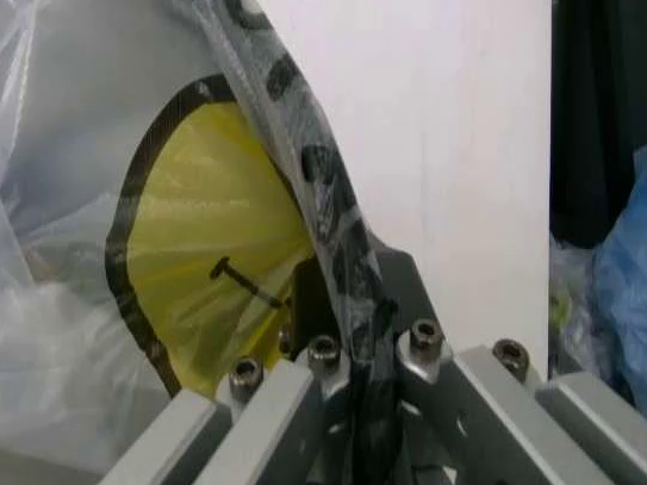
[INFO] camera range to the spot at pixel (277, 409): 7.5 cm
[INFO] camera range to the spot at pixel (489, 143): 35.9 cm
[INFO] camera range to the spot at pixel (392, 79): 33.7 cm
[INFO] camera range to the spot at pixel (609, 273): 55.1 cm
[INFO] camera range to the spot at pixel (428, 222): 36.9 cm
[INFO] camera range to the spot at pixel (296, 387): 8.1 cm
